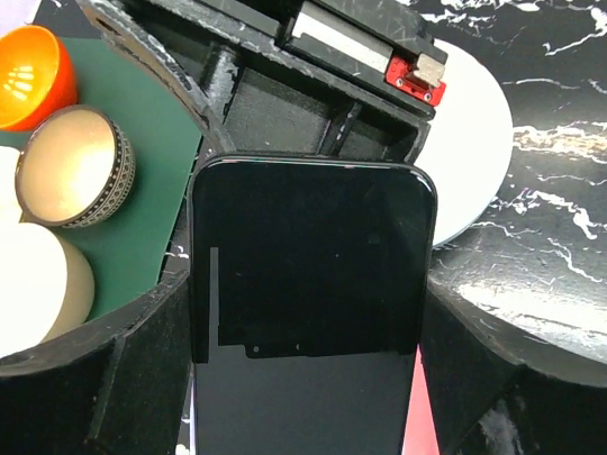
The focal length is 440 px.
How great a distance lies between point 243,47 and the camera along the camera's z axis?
0.116 meters

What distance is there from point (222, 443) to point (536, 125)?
0.312m

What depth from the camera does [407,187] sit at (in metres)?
0.119

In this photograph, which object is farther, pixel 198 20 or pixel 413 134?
pixel 413 134

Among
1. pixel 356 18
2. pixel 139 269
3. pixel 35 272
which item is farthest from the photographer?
pixel 139 269

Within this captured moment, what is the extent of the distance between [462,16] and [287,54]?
31.5cm

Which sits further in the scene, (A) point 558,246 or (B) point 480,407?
(A) point 558,246

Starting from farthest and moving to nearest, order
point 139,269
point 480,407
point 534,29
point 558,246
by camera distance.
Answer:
1. point 139,269
2. point 534,29
3. point 558,246
4. point 480,407

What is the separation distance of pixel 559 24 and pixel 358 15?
0.312 meters

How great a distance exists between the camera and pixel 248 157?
116 mm

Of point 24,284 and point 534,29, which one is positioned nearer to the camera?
point 534,29

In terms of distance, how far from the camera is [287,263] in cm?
12.4

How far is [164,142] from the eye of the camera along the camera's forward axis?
43.2cm

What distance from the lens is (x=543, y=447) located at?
0.067 m

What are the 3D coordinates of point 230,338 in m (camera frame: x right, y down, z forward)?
(-0.021, 0.033, 0.131)

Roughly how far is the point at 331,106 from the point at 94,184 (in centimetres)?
35.3

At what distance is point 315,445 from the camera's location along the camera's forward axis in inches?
5.67

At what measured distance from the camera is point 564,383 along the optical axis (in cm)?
6.3

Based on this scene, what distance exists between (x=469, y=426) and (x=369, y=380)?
0.043 m

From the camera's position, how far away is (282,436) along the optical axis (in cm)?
14.2

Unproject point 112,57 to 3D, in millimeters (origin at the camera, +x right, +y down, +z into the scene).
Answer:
(-208, -186, 483)

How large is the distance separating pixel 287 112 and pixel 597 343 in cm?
27.1

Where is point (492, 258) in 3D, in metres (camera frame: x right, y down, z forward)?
(0.138, 0.023, 0.314)
